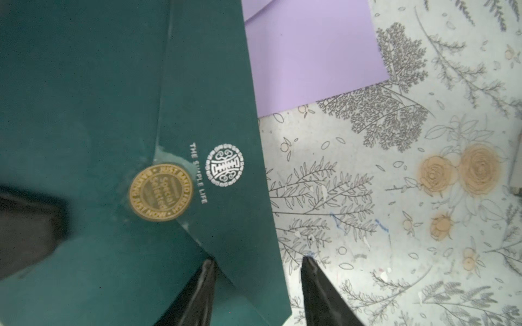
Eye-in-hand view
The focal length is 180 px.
Q1. In this camera frame, is the green envelope at [84, 84] above or below where the gripper is pointing, i.e. should it move up or down? Answer in JSON.
A1. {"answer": "up"}

Q2. Given the gripper's current pointing direction, how far ahead of the fingertips is the green envelope at [84, 84] in centimetres? Answer in JSON.
A2. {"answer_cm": 1.4}

Q3. lateral delta fingertips to the green envelope at [84, 84]
(Unit: centimetres) Answer in JSON. Use signs: + is right.
A3. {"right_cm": -7.0}

